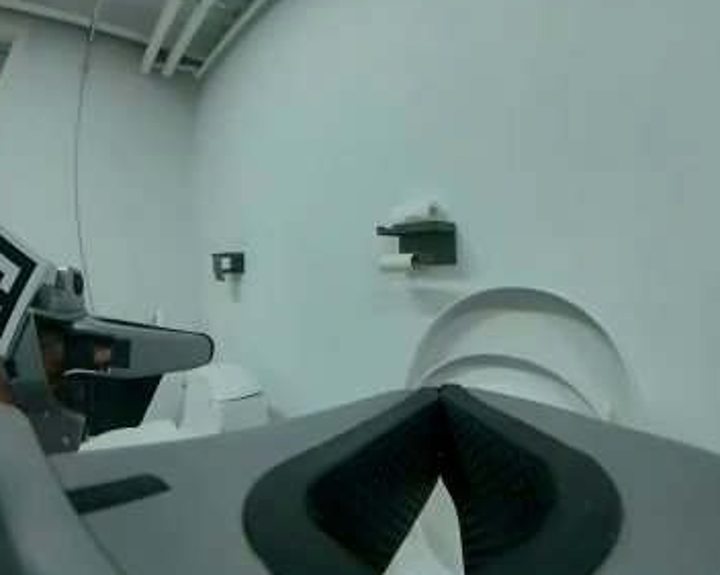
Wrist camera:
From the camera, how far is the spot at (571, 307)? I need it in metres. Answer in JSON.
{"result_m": 0.34}

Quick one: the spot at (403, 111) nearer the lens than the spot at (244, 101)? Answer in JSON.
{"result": true}

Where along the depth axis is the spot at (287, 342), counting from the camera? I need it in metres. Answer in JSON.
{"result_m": 1.24}

